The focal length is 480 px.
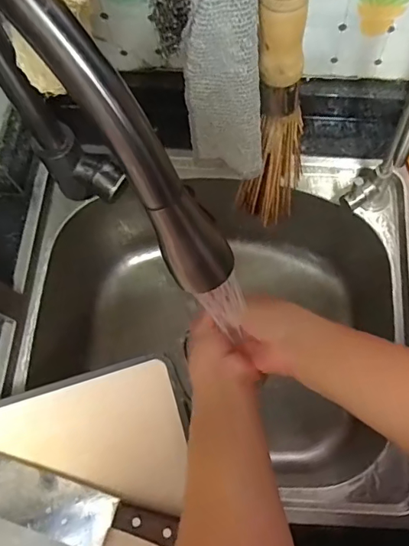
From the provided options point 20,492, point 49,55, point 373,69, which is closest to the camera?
point 49,55

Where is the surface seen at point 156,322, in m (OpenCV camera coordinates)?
(-0.073, 0.078, 0.772)

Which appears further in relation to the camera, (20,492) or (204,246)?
(20,492)

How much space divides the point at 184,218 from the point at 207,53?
0.101m

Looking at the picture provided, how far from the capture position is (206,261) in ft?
1.165

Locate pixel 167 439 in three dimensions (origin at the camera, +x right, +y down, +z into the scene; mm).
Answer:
(-34, 160, 470)

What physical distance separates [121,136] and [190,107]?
74 mm

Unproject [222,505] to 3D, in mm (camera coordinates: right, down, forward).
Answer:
(14, 167, 348)

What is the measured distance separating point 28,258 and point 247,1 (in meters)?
0.407

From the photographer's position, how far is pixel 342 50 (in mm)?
520

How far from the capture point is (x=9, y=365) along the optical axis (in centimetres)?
53.0

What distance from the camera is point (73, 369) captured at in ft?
2.231

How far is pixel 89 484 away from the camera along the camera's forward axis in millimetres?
460

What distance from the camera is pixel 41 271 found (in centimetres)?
57.5

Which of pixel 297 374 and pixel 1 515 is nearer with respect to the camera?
pixel 297 374

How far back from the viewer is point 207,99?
307 millimetres

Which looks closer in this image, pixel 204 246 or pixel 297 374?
pixel 204 246

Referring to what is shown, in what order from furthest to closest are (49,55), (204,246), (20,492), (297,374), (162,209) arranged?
(20,492)
(297,374)
(204,246)
(162,209)
(49,55)

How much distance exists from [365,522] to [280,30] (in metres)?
0.429

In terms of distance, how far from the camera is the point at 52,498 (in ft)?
1.488

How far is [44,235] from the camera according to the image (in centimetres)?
59.4

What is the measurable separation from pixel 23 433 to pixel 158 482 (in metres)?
0.146

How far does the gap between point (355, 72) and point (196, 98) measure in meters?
0.325
